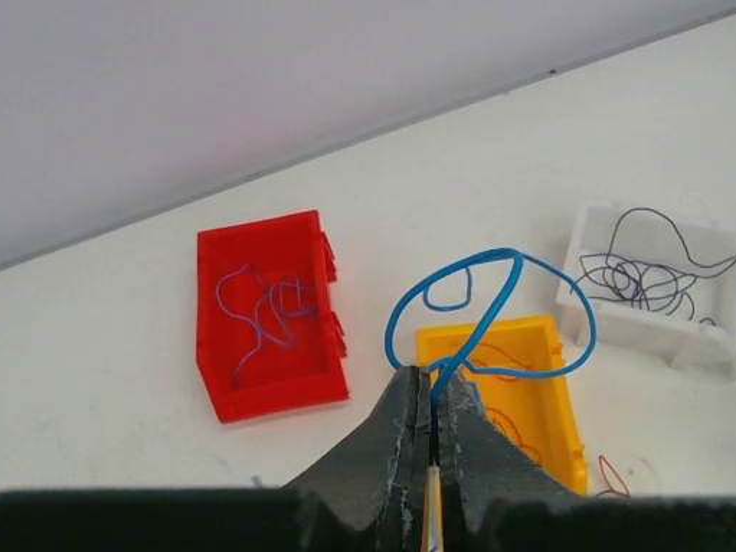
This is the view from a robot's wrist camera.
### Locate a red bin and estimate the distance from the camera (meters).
(257, 231), 0.629 metres

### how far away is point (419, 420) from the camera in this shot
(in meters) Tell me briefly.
Roughly 0.106 metres.

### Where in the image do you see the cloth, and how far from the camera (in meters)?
I can't see the cloth here.

